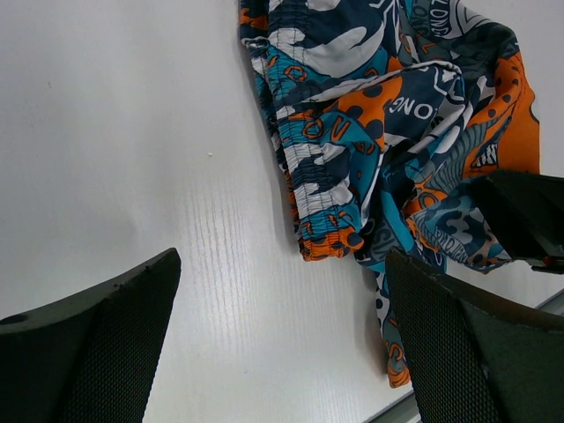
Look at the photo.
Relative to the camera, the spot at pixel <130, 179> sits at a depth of 218 millimetres.
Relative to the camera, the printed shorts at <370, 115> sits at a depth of 233 millimetres.
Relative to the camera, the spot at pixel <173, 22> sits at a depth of 228 millimetres.
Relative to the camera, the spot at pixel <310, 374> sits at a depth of 302 millimetres.
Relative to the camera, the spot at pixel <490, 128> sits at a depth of 273 millimetres.
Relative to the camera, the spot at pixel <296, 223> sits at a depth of 282 millimetres.
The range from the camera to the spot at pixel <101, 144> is 209 millimetres.
